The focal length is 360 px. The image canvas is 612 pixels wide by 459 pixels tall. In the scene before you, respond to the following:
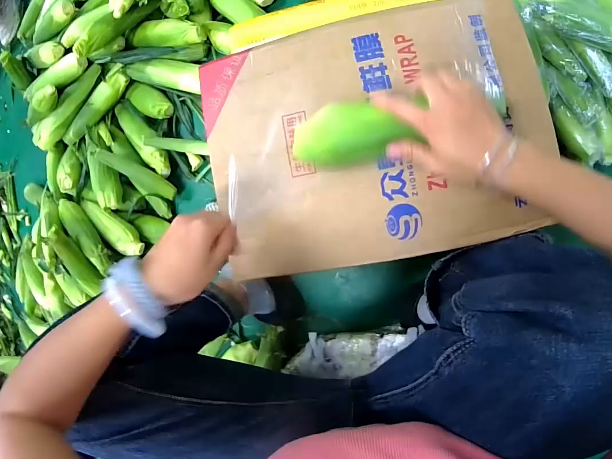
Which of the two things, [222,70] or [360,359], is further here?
[360,359]

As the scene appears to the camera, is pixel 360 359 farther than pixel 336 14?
Yes

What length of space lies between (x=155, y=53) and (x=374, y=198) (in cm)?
55.4

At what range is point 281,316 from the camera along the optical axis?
637 millimetres

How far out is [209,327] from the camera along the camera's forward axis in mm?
517

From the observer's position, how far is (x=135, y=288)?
0.273 meters

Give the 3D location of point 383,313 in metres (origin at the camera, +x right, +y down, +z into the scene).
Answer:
(0.140, 0.155, 0.628)

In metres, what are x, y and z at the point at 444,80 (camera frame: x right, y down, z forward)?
(0.138, -0.144, 0.307)

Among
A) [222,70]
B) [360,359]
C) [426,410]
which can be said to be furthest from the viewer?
[360,359]

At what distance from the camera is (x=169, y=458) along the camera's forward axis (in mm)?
331

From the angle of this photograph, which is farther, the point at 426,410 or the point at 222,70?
the point at 222,70

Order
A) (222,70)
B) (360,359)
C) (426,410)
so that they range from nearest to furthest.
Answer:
(426,410) → (222,70) → (360,359)

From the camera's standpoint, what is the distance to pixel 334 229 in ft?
1.335

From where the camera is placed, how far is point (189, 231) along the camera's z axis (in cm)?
30.0

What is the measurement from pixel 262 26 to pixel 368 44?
19.3 cm

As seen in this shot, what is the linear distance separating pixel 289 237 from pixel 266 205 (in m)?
0.046

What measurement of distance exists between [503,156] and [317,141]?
7.29 inches

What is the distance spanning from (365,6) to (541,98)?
10.87 inches

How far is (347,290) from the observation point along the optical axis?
2.049ft

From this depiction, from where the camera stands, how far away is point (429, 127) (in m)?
0.301

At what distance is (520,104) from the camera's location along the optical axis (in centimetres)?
33.2

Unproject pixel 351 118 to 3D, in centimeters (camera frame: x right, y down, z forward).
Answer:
(4.4, -10.8, 33.3)

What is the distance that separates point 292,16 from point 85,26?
413mm
